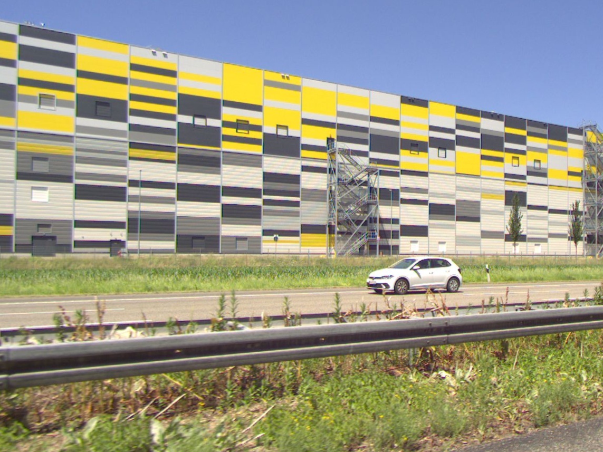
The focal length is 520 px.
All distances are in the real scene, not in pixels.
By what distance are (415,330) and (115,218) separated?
72709mm

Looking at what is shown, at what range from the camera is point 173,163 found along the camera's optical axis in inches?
3018

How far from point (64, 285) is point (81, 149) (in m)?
53.9

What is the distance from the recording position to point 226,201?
79699mm

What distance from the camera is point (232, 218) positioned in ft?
261

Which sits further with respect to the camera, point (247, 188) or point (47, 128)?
point (247, 188)

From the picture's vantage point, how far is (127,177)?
7420cm

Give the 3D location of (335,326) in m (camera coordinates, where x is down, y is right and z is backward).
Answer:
(0.93, 0.33, -4.96)

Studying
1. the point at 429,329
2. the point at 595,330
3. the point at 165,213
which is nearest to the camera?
the point at 429,329

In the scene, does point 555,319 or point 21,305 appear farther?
point 21,305

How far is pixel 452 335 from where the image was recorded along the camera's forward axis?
5.51 metres

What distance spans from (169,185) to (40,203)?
15917 mm

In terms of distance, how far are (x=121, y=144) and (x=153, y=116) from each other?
5749mm

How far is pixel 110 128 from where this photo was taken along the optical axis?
241ft

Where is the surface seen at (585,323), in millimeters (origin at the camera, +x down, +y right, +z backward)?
(1229, 3755, -6477)

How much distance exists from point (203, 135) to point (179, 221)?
12.6 meters

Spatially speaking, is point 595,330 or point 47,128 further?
point 47,128

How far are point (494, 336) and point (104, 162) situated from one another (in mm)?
73421

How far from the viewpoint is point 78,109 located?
237 feet

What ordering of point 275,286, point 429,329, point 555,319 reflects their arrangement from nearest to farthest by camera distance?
1. point 429,329
2. point 555,319
3. point 275,286

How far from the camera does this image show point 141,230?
74.7 meters

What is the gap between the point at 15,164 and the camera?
227 ft

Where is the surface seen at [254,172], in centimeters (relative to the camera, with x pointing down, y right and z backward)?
(-794, -706, -8136)
